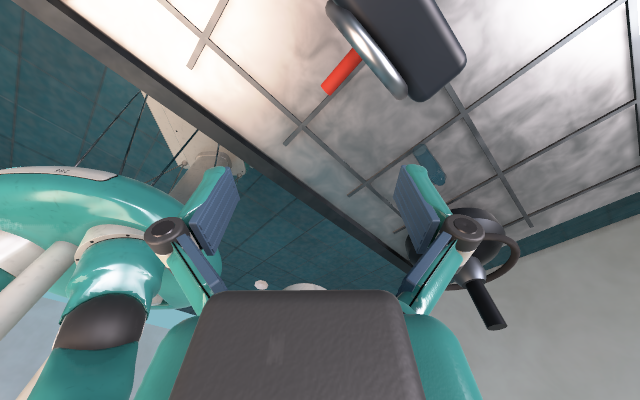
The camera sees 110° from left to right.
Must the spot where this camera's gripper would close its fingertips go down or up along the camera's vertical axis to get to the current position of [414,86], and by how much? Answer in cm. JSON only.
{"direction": "up", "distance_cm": 5.9}

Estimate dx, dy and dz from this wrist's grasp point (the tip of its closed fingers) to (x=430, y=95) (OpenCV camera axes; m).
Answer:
(0.072, -0.055, 0.006)

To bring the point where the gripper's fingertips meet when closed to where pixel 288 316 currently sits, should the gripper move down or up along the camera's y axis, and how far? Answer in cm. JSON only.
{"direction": "down", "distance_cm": 2.8}

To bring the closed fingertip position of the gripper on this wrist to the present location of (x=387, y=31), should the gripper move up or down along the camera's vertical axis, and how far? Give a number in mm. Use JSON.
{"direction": "up", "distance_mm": 79}

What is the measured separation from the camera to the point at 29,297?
0.41 m

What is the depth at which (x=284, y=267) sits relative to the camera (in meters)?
2.24

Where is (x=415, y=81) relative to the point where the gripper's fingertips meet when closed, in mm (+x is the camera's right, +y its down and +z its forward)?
(60, -60, 0)

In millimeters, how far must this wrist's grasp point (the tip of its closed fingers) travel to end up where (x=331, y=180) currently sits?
344

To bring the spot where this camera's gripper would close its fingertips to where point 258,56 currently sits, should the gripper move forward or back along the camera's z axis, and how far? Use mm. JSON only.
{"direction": "forward", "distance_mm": 193}

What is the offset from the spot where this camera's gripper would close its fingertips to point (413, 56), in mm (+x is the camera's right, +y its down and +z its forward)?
(55, -70, -8)

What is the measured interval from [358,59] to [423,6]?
65mm

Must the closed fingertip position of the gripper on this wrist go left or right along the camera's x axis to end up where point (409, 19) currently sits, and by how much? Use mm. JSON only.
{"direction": "right", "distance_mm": 49}

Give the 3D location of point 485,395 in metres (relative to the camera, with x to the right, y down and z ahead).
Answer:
(1.340, 1.583, 1.826)

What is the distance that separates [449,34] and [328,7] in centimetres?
6.8

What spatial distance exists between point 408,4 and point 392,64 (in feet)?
0.09

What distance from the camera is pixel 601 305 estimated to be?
1.64 m

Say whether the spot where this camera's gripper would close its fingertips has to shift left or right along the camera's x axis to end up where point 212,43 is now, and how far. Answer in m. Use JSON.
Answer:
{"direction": "left", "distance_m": 0.147}

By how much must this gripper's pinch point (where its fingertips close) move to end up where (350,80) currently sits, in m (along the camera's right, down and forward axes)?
(0.050, -0.174, 0.214)

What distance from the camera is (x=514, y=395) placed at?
1716 millimetres

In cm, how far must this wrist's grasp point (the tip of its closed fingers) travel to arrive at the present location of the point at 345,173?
33.7
